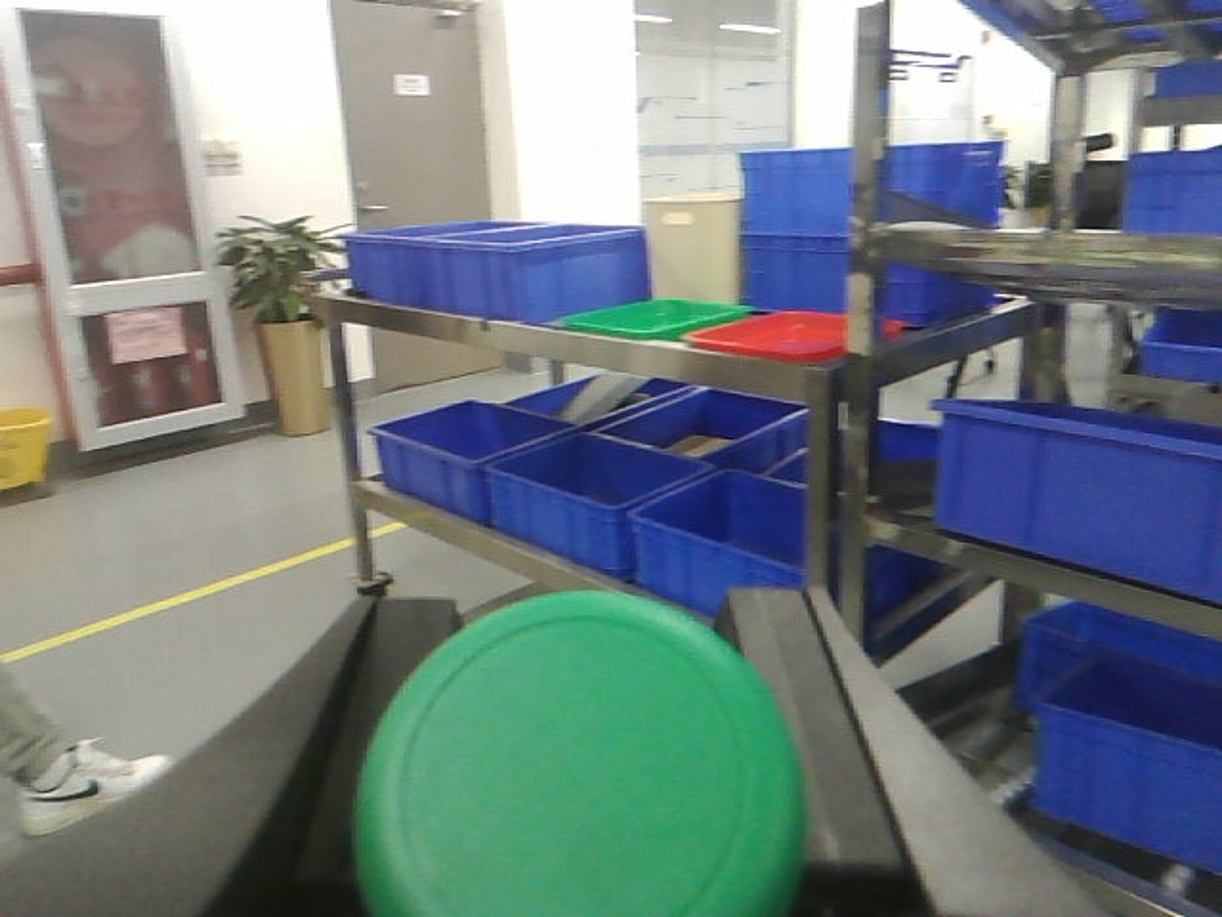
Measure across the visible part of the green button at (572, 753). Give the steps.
Actual size ≈ 3.2 cm
Opposite edges: (367, 753), (795, 753)
Size in pixels = 795 - 367 = 428 px
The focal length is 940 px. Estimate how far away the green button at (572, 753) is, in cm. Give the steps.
Distance from the camera = focal length × actual size / size in pixels = 940 × 3.2 / 428 = 7.0 cm
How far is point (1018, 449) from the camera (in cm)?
117.0
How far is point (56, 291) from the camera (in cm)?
378.5
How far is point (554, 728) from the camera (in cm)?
7.4
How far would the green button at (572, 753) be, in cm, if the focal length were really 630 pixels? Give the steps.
Distance from the camera = focal length × actual size / size in pixels = 630 × 3.2 / 428 = 4.7 cm
